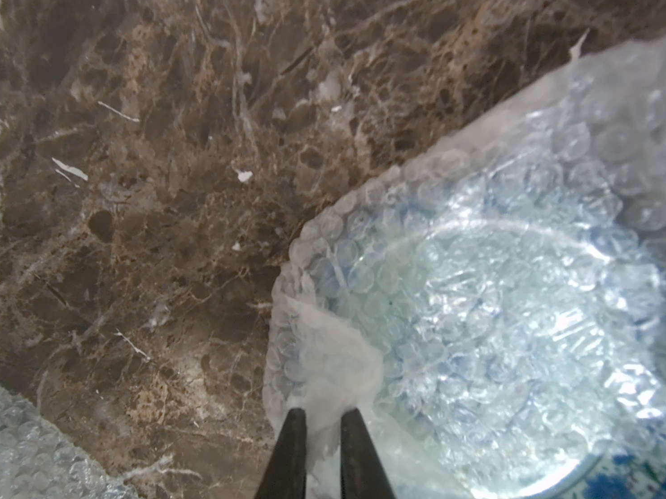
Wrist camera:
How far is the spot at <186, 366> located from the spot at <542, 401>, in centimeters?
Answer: 15.5 centimetres
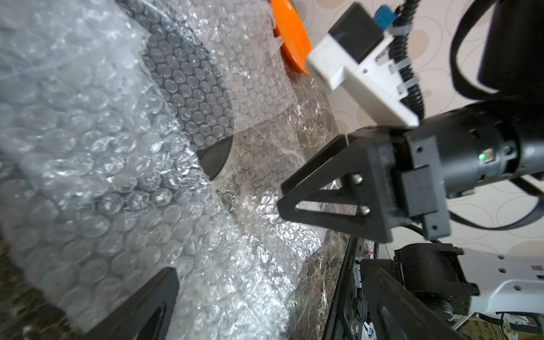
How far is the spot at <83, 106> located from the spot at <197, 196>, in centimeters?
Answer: 8.2 centimetres
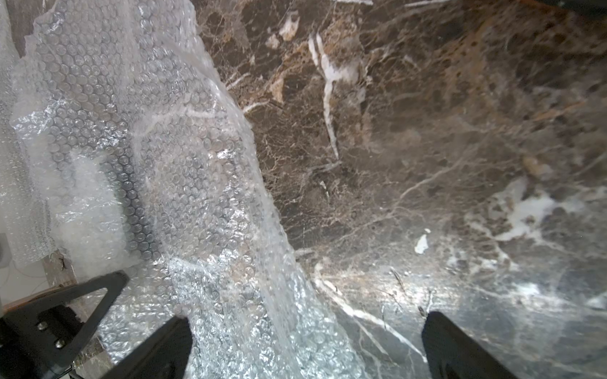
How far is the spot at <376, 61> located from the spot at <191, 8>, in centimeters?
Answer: 16.0 centimetres
